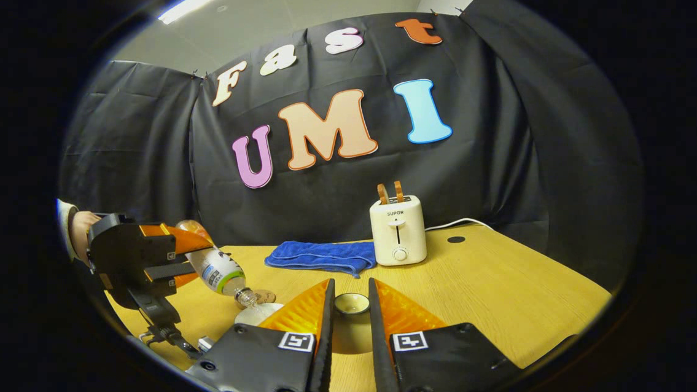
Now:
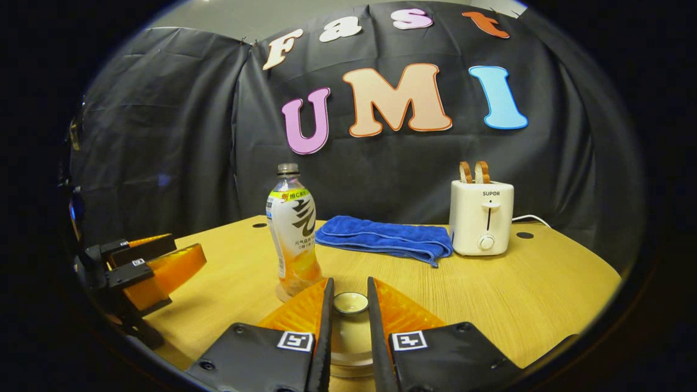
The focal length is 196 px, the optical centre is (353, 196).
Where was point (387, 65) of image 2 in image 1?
[317, 96]
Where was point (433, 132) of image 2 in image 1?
[361, 156]
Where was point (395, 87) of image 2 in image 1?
[323, 119]
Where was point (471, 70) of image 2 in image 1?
[396, 88]
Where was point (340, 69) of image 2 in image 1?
[277, 104]
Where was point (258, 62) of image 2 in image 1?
[209, 98]
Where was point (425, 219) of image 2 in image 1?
[364, 235]
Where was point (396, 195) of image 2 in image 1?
[337, 217]
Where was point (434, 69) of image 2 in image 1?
[359, 94]
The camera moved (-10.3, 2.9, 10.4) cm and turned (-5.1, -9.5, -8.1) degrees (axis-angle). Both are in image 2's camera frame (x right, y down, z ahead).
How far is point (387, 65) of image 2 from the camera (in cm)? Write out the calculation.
Match in image 1: (317, 96)
Lens distortion: too large to triangulate
Estimated depth ≈ 65.8 cm
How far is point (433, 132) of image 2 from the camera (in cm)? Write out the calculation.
Match in image 1: (361, 156)
Lens distortion: too large to triangulate
Estimated depth ≈ 63.5 cm
